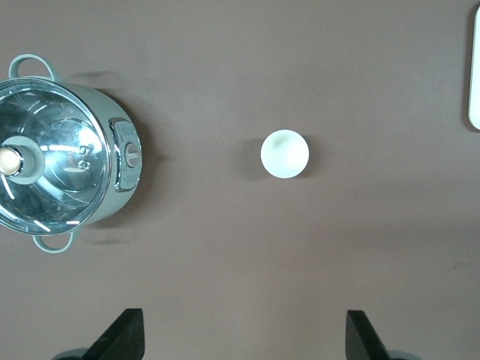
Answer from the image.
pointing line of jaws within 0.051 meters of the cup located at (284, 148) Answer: no
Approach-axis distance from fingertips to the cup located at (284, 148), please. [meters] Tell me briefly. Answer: About 0.411 meters, forward only.
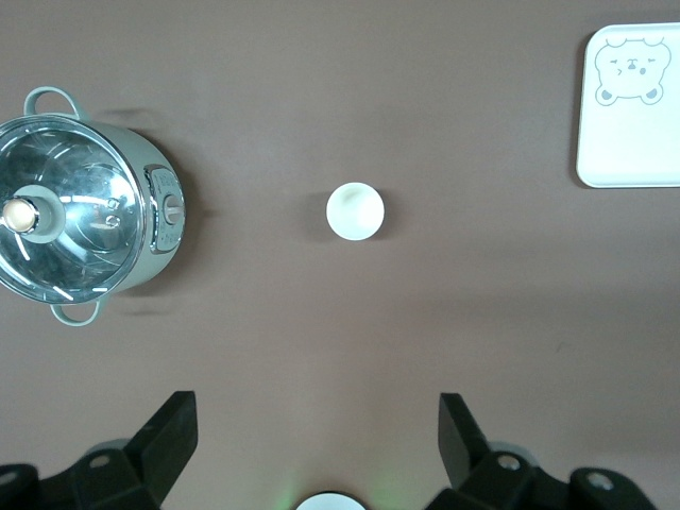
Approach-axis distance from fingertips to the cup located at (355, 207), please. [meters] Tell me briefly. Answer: About 0.410 meters, forward only.
